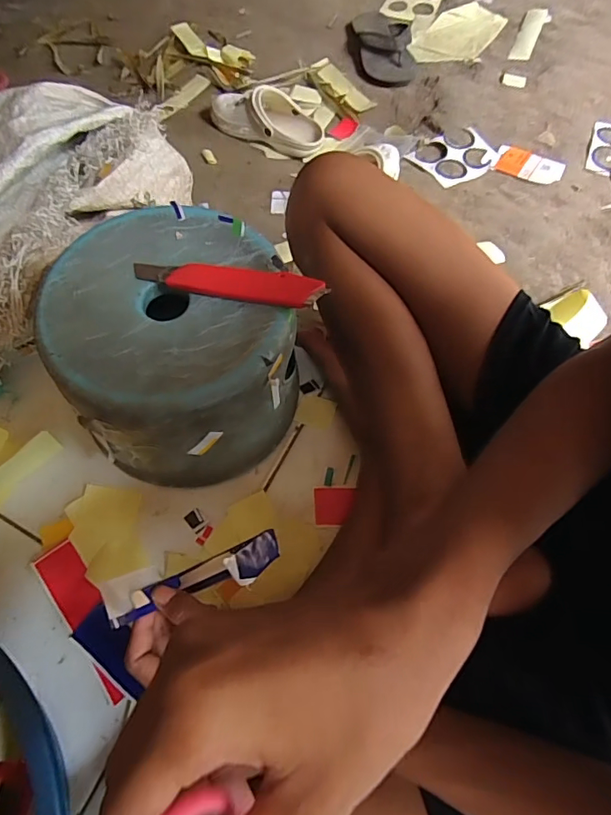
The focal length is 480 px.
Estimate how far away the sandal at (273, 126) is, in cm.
95.6
